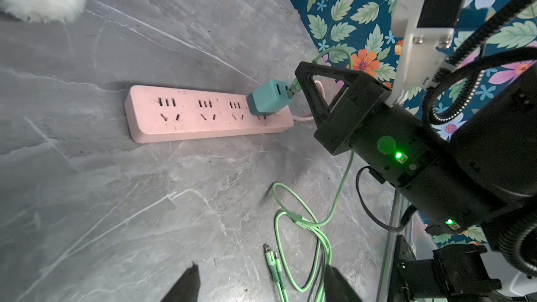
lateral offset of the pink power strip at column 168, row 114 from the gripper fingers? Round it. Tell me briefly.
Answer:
0.09 m to the left, approximately.
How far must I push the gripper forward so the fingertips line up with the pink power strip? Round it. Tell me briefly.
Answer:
Looks like 0.14 m.
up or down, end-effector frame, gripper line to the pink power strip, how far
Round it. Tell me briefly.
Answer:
Moving 0.02 m up aligns it.
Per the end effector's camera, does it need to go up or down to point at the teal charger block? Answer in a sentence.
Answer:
It has to go up to point at the teal charger block.
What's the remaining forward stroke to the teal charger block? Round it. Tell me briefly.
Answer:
Roughly 0.21 m ahead of the tips.
